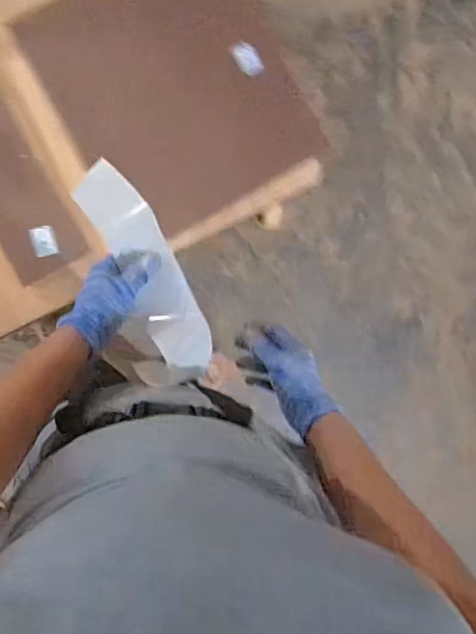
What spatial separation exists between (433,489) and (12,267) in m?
1.167

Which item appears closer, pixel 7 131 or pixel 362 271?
pixel 7 131

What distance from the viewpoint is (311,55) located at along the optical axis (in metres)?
1.407

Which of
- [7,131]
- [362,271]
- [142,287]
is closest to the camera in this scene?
[142,287]

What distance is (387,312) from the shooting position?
4.554 feet

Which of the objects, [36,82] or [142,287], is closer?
[142,287]

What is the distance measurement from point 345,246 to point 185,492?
110.7 centimetres

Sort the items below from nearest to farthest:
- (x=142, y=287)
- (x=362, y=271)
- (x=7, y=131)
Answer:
(x=142, y=287), (x=7, y=131), (x=362, y=271)

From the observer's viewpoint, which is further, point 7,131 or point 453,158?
point 453,158

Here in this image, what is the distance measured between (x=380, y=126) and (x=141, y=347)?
44.50 inches

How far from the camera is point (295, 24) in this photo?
137.7cm

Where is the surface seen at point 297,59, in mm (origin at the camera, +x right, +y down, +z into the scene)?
(154, -708, 1418)

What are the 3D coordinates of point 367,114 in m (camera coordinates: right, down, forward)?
(0.327, -0.539, 1.407)

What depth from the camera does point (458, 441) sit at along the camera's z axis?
4.908 feet

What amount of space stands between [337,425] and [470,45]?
1268 millimetres

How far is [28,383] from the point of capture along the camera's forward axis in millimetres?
414

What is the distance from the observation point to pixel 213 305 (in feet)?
4.535

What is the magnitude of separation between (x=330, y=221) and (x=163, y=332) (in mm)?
914

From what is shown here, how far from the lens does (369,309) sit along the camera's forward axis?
1394 mm

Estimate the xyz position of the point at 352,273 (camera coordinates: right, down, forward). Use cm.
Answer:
(27.1, -11.9, 138.0)

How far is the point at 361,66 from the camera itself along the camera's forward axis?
138.3 centimetres

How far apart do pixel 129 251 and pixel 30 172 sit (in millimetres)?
566

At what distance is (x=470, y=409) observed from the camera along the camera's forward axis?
148.8 cm
